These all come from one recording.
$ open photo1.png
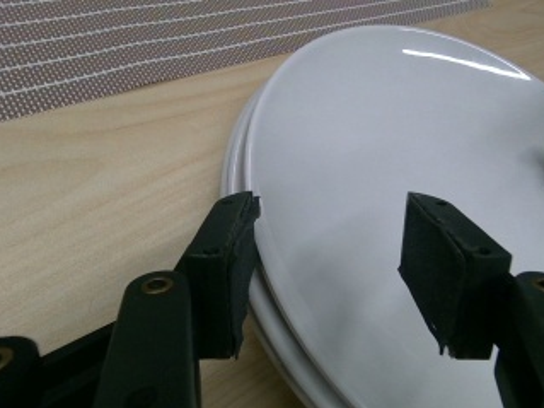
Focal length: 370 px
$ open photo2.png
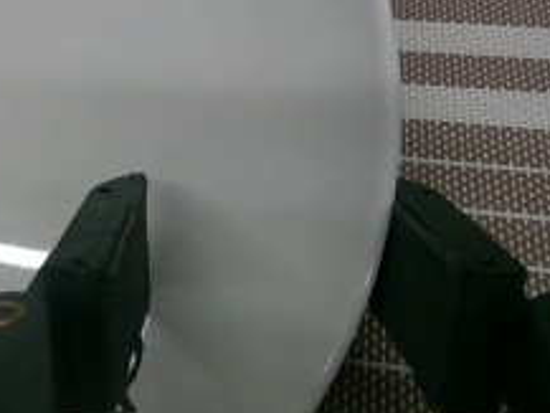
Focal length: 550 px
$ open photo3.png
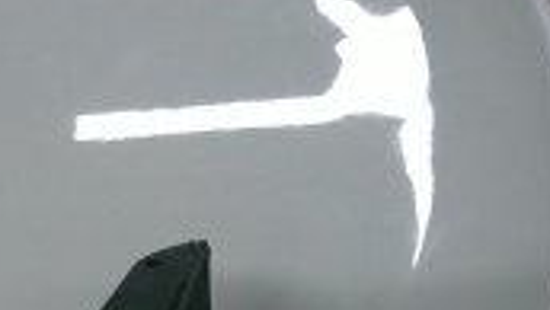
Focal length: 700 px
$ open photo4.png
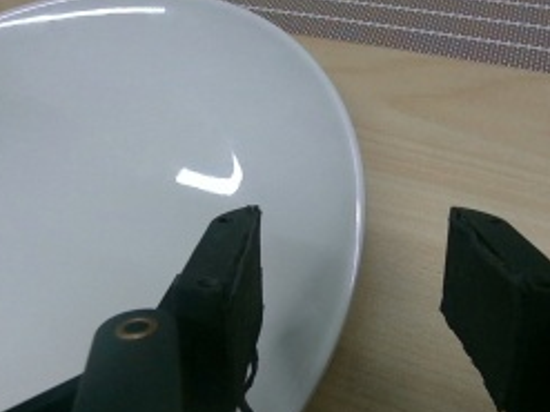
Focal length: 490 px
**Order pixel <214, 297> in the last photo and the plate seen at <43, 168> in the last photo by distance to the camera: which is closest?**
Looking at pixel <214, 297> in the last photo and the plate seen at <43, 168> in the last photo, the camera sits closer to pixel <214, 297> in the last photo.

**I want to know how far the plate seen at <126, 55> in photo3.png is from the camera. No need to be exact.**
The photo places the plate seen at <126, 55> in photo3.png at a depth of 15 centimeters.

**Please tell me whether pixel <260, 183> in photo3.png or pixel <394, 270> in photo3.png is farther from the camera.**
Comparing pixel <394, 270> in photo3.png and pixel <260, 183> in photo3.png, the more distant object is pixel <260, 183> in photo3.png.

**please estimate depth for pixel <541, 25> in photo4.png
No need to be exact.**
From the lens, pixel <541, 25> in photo4.png is about 18 centimeters away.

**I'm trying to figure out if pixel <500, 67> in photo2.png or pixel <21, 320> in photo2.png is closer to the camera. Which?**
Depth-wise, of pixel <500, 67> in photo2.png and pixel <21, 320> in photo2.png, the nearer is pixel <21, 320> in photo2.png.

